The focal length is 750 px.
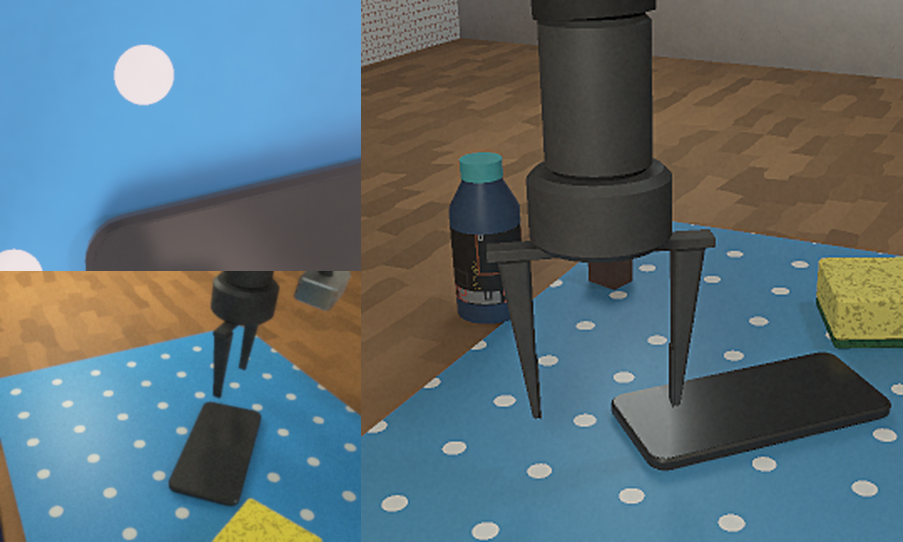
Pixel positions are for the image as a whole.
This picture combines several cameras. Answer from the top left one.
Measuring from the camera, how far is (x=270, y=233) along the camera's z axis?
170mm

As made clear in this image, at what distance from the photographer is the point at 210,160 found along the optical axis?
0.176 metres

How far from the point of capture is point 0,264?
172mm

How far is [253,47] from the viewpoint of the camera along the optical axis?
0.175 meters
